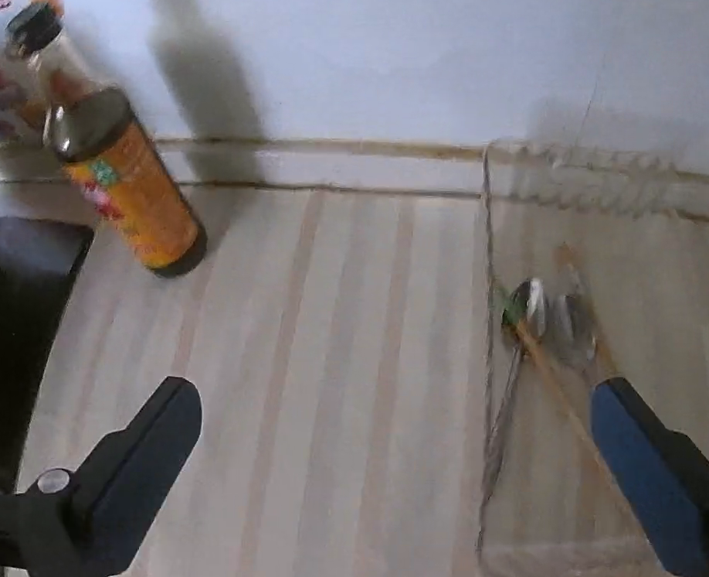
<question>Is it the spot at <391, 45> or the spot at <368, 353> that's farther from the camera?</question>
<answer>The spot at <368, 353>, it's more distant.</answer>
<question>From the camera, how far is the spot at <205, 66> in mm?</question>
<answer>Approximately 319 millimetres.</answer>
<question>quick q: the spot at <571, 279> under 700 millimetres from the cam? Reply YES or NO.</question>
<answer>YES.</answer>
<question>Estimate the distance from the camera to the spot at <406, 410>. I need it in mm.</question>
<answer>The spot at <406, 410> sits about 322 millimetres away.</answer>
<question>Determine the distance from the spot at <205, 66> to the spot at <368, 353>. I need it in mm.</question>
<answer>Just about 249 millimetres.</answer>
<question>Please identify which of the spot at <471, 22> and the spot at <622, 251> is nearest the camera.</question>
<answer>Looks like the spot at <471, 22>.</answer>
